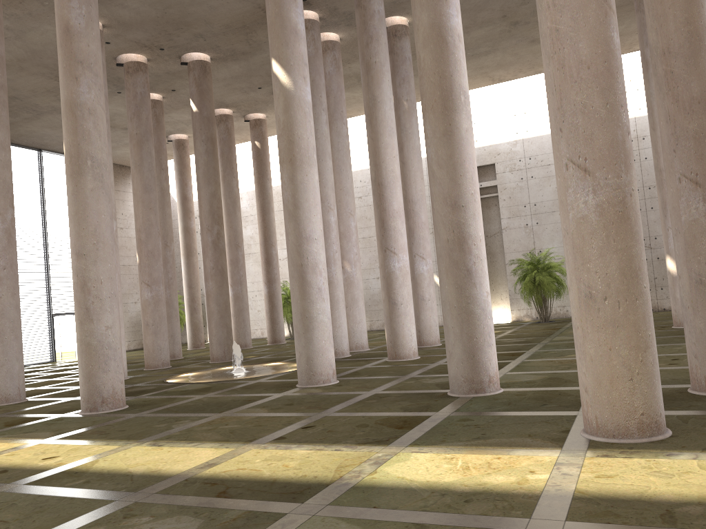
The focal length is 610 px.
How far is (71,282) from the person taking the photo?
101 ft

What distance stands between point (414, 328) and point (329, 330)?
392 cm

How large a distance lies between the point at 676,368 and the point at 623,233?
545 centimetres

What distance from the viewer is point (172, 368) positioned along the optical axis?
65.0 feet

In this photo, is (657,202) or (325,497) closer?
(325,497)

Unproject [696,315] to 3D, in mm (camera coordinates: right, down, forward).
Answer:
(4525, 667, 8049)

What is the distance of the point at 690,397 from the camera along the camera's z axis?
7901 mm

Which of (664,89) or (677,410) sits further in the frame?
(664,89)

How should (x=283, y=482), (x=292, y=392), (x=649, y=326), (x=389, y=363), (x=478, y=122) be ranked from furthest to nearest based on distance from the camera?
1. (x=478, y=122)
2. (x=389, y=363)
3. (x=292, y=392)
4. (x=649, y=326)
5. (x=283, y=482)

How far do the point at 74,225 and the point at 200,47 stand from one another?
35.9ft

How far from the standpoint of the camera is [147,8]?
57.4 ft

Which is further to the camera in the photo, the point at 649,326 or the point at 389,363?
the point at 389,363

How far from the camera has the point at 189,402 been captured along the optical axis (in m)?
11.6

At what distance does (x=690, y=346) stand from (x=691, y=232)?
1.52m

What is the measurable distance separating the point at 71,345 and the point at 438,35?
1463 inches

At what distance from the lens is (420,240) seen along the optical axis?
19134 mm

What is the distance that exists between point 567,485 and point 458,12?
778 centimetres

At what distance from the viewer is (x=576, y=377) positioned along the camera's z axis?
34.2 ft

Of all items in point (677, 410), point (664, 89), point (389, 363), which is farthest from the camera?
point (389, 363)

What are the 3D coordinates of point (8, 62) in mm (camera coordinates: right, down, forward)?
(-11354, -6671, 20158)

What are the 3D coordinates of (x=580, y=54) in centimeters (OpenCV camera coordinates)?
(235, -218, 632)

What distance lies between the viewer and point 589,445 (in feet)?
19.9

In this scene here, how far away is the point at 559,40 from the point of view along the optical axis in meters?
6.45
